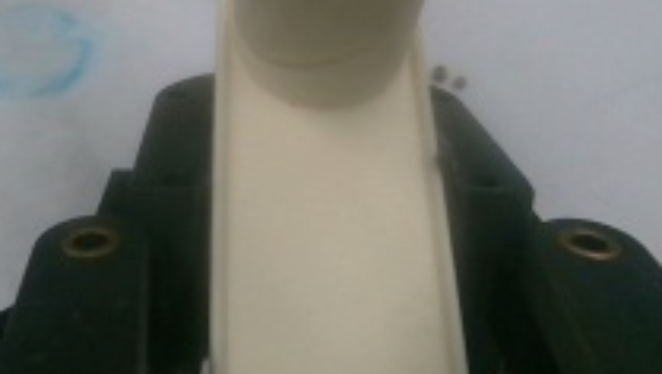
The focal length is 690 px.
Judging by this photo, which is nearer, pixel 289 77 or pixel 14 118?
pixel 289 77

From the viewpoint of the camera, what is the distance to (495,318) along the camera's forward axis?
0.08 metres

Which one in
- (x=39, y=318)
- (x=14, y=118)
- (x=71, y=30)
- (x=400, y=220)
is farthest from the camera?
(x=71, y=30)

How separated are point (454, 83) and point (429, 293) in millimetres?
172

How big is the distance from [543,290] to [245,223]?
1.29 inches

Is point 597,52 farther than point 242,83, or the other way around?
point 597,52

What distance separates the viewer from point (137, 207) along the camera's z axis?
3.13 inches

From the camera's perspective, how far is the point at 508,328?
3.20 inches

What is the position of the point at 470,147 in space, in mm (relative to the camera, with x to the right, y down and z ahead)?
(17, -5, 91)

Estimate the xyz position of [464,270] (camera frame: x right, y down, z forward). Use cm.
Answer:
(1.5, 1.0, 8.5)

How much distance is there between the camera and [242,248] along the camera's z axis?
8.0cm

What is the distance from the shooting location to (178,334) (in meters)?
0.08

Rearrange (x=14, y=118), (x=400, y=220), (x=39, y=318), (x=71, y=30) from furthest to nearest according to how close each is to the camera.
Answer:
(x=71, y=30) → (x=14, y=118) → (x=400, y=220) → (x=39, y=318)

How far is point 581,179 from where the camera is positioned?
0.23 m

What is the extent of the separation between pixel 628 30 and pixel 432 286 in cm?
21.6

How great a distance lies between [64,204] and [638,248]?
0.17 meters

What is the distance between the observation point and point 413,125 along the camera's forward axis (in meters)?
0.09

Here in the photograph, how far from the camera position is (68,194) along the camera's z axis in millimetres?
209

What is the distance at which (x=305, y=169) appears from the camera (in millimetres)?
86

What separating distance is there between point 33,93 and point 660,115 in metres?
0.21

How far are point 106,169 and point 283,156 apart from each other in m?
0.14

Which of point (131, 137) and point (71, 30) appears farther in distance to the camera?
point (71, 30)

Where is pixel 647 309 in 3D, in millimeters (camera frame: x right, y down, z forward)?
(28, 11, 67)
